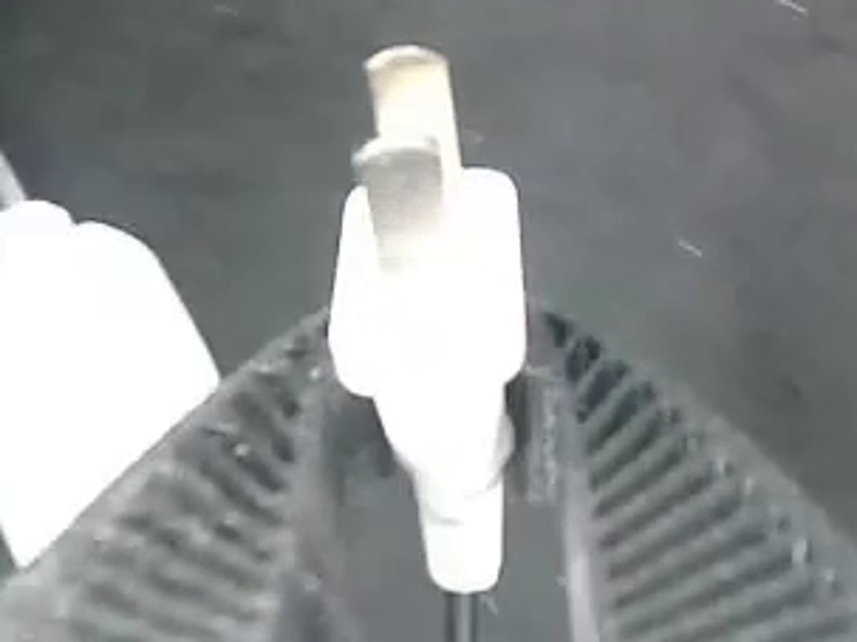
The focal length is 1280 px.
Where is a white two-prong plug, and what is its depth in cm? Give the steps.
Pixel: (425, 318)
Opposite edges: (331, 309), (525, 330)
Span in pixels = √((525 - 331)² + (330 - 309)²) = 195 px
Real span ≈ 1.8 cm
Distance from the camera = focal length × real span / span in pixels = 1280 × 1.8 / 195 = 11.8 cm
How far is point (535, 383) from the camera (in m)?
0.117
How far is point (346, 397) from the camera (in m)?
0.112
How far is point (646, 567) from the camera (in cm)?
9.3
